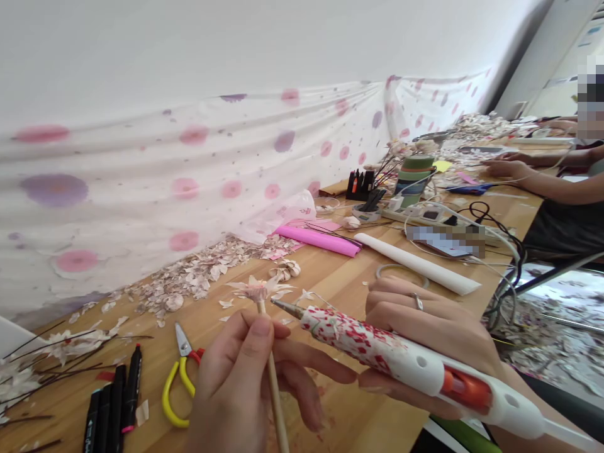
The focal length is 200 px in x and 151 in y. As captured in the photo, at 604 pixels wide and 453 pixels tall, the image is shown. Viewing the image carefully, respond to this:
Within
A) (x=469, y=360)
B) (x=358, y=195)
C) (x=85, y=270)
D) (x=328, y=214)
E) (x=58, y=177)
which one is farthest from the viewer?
(x=358, y=195)

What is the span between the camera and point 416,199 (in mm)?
758

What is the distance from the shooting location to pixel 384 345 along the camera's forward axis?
121 mm

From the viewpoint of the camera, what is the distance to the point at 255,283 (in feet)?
0.496

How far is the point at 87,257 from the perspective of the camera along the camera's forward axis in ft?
1.141

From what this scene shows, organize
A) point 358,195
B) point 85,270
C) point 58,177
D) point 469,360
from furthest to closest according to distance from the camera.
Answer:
point 358,195 → point 85,270 → point 58,177 → point 469,360

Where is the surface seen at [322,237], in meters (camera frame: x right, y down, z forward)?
(0.051, 0.044, 0.614)

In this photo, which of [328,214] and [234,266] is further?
[328,214]

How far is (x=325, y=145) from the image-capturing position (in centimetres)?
83.6

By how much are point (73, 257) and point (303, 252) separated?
56.6 cm

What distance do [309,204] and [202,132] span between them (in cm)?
42.7

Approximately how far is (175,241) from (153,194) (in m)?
0.193

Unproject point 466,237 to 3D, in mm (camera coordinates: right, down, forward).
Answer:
(386, 35, 619)

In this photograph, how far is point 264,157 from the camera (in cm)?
62.3

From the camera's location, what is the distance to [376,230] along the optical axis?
70.1 centimetres

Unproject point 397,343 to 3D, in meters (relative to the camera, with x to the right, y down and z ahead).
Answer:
(0.049, 0.084, 0.125)

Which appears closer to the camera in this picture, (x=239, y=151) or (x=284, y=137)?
(x=239, y=151)

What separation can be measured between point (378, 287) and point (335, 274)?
1.120 feet

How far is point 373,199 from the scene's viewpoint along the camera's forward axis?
2.504 feet

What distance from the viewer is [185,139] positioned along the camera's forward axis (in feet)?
1.336

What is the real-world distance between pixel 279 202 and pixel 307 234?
0.737ft

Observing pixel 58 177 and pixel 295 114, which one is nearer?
pixel 58 177

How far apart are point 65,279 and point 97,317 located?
0.144 meters
